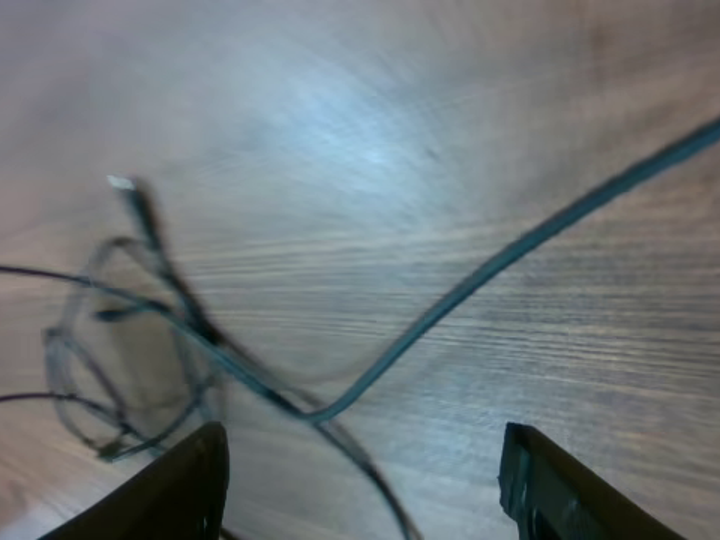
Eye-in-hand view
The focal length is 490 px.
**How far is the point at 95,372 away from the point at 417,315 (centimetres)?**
28.1

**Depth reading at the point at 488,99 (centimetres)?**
13.6

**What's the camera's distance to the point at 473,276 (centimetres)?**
15.3

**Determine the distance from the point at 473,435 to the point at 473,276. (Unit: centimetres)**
5.8

